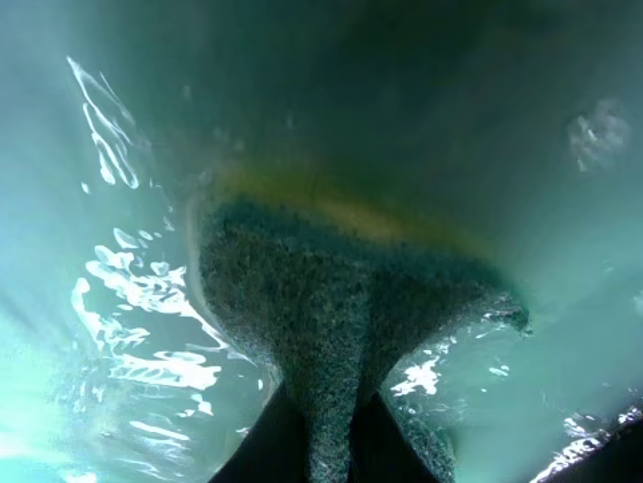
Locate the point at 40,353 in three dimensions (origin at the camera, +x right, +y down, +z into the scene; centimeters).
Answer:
(-6.6, 2.6, 10.2)

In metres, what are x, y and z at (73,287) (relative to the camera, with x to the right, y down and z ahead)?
(-0.051, 0.009, 0.088)

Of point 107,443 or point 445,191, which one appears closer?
point 445,191

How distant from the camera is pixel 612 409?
104 mm

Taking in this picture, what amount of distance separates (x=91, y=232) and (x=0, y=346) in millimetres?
47

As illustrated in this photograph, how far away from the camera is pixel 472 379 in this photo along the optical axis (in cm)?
9.9

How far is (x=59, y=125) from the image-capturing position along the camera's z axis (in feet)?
0.218

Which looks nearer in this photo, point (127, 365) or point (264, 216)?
point (264, 216)

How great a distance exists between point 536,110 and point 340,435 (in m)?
0.061

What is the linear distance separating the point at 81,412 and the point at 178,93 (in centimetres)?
9.8

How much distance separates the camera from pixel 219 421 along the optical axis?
0.118m

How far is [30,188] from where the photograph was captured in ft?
0.242

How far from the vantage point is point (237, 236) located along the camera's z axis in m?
0.078

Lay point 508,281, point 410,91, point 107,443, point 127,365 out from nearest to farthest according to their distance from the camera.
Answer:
point 410,91 < point 508,281 < point 127,365 < point 107,443

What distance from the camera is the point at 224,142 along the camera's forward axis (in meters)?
0.068

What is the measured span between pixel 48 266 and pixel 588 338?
11.1 cm

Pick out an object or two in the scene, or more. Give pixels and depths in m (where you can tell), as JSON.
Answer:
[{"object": "teal tray", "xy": [55, 201], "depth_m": 0.075}, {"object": "sponge", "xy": [336, 336]}]

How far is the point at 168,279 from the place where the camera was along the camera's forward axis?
86mm
